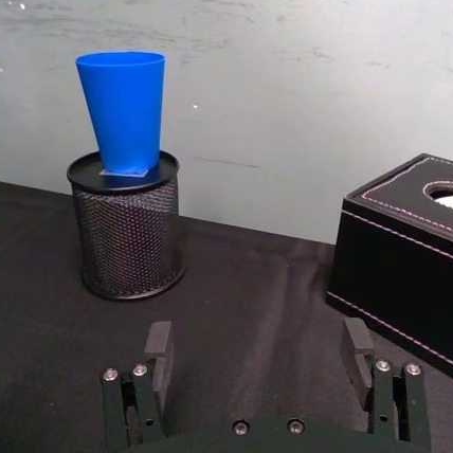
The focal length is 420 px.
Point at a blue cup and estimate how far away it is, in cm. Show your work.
Pixel: (123, 83)
Endpoints: (90, 114), (160, 114)
Size in the image = 160 - 90 = 70 px
Real size ≈ 4.9 cm
Distance from the camera = focal length * real size / size in the image = 420 * 4.9 / 70 = 29.4 cm
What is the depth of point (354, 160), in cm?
62.0
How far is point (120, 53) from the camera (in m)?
0.323
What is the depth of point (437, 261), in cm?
24.6
